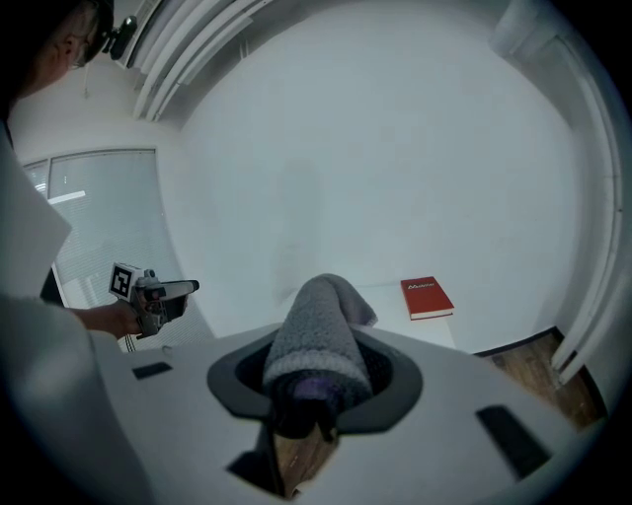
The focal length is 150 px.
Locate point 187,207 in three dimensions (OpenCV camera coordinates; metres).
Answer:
(-1.112, -0.357, 1.012)

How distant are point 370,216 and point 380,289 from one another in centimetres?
37.6

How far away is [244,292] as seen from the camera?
3.451ft

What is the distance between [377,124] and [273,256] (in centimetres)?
91.6

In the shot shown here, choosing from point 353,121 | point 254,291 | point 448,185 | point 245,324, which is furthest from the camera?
point 245,324

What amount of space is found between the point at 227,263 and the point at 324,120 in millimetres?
1120

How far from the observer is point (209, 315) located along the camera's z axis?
1.230m

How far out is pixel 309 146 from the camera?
2.222 feet

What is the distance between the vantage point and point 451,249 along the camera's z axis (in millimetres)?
565

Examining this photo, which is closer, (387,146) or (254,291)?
(387,146)

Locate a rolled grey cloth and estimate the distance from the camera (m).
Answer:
(318, 330), 0.060 m

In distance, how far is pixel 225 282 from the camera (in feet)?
3.530

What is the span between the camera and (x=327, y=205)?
0.743m

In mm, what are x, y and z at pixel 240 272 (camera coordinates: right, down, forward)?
(-563, 172, 1015)

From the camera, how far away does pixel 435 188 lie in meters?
0.527

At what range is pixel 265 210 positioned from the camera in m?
0.884

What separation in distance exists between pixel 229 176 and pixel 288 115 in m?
0.571

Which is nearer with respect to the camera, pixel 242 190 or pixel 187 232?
pixel 242 190
